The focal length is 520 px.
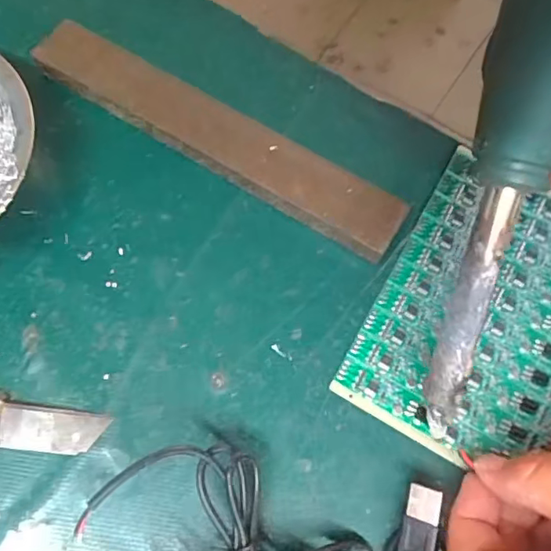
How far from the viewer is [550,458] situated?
0.634ft

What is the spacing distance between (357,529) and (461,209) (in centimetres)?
15.5

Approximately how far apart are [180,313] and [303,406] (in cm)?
7.1

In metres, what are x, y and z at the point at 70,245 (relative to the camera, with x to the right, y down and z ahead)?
(-0.101, -0.015, 0.252)

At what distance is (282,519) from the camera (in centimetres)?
22.2

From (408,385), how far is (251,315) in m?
0.077

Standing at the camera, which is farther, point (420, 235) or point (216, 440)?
point (420, 235)

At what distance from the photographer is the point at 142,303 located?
246 millimetres

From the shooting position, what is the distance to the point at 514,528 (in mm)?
208

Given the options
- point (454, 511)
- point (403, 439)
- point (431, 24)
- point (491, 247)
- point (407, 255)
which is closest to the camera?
point (491, 247)

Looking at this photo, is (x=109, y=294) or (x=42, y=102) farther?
(x=42, y=102)

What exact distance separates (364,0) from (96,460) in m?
1.175

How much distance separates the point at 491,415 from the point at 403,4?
3.765 feet

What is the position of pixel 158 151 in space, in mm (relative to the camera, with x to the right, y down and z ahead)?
(-62, -66, 273)

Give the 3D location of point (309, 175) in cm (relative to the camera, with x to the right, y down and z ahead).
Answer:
(1.6, -4.9, 25.4)

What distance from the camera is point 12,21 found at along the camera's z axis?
11.32 inches

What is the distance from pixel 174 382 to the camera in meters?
0.235

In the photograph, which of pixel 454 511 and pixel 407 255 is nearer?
pixel 454 511

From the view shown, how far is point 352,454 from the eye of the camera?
0.232 metres

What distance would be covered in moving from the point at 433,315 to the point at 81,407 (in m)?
0.165

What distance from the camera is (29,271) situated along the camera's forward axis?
24.7 centimetres

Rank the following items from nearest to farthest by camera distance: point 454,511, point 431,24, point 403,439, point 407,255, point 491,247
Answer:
point 491,247 < point 454,511 < point 403,439 < point 407,255 < point 431,24

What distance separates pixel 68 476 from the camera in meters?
0.220
